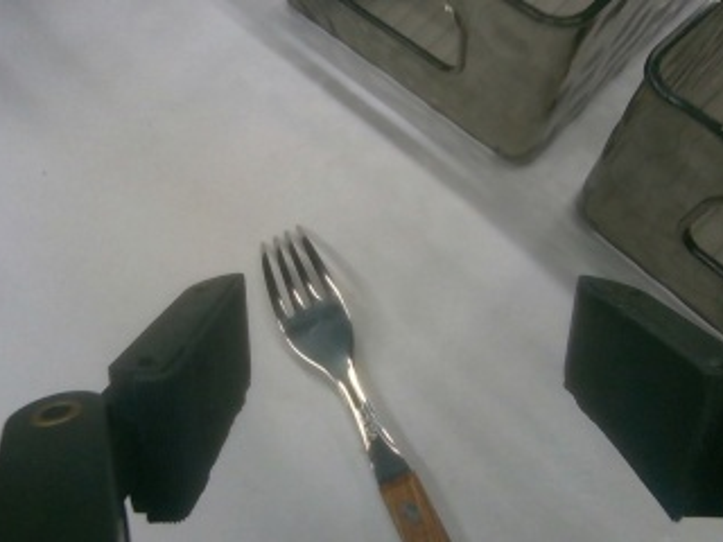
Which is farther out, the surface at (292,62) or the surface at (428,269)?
the surface at (292,62)
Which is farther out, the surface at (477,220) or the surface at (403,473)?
the surface at (477,220)
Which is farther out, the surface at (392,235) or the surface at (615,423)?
the surface at (392,235)
